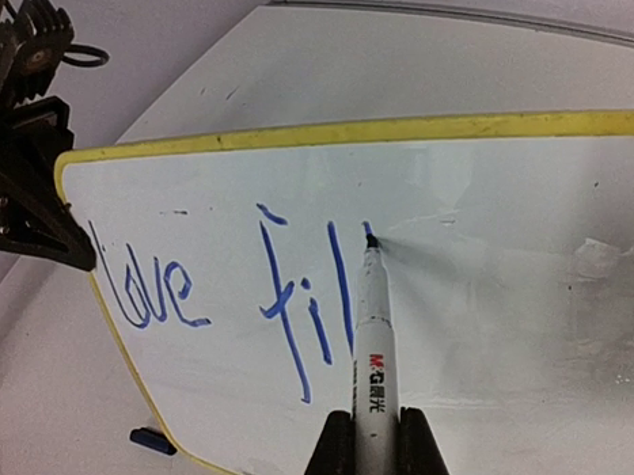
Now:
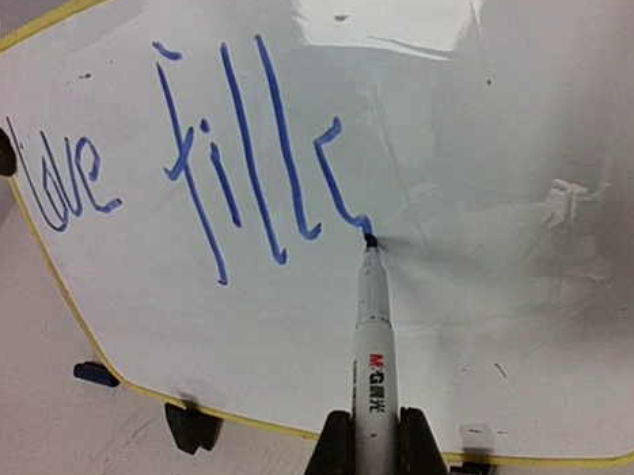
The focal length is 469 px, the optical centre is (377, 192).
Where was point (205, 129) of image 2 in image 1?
[306, 286]
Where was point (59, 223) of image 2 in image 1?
[139, 321]
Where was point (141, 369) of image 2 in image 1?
[207, 448]
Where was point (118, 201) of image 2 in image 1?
[207, 321]
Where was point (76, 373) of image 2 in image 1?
[132, 438]
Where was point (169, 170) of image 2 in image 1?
[264, 309]
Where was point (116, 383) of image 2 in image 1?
[173, 451]
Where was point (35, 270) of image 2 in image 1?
[89, 328]
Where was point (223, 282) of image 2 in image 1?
[306, 401]
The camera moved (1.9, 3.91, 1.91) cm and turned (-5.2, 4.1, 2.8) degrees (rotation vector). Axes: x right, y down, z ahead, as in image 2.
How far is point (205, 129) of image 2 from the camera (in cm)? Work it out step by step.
Same point in image 1: (306, 286)
Lens distortion: too large to triangulate
Depth by eye ≈ 13.7 cm
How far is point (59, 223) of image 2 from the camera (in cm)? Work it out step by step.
Same point in image 1: (139, 321)
Lens distortion: too large to triangulate
Depth by eye ≈ 18.5 cm
